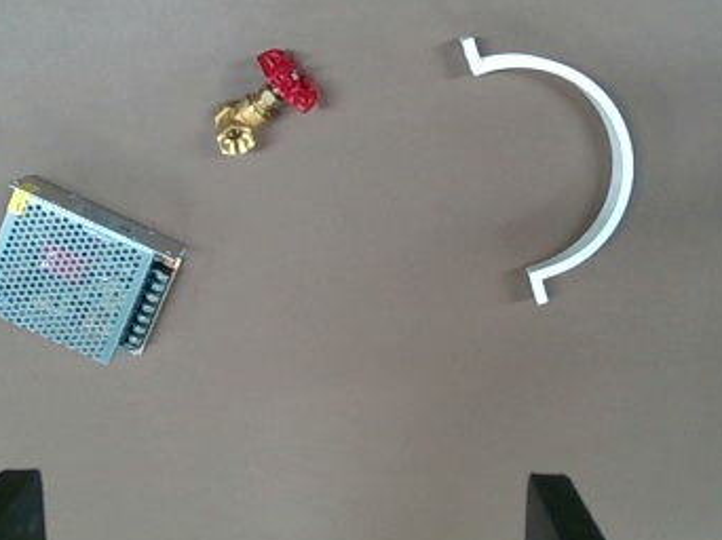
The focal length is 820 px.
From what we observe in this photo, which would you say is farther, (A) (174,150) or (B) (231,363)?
(B) (231,363)

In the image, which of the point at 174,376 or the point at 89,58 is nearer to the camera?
the point at 89,58

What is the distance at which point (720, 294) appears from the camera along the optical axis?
0.620 m

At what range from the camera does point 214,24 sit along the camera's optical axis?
0.567 meters

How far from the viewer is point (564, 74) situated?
552mm

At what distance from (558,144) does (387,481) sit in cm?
29.9

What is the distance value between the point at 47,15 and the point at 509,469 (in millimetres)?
493

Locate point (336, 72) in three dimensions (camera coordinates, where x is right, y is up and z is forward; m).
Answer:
(-0.018, 0.141, 0.576)

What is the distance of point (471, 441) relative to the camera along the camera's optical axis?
660mm

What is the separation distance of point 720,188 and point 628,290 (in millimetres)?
99

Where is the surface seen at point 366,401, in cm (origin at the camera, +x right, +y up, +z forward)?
(0.4, -10.2, 65.1)

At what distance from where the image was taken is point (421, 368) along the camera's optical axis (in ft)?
2.106

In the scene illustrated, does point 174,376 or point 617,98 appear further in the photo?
point 174,376

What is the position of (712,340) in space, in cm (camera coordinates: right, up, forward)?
(26.5, -5.3, 63.1)

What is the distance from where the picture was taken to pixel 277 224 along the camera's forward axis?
0.610m

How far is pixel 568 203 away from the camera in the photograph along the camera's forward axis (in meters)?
0.601

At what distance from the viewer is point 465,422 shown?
65.5cm

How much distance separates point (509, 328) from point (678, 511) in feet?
0.689

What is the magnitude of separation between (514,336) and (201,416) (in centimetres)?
25.4

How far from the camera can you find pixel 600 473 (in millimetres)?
666
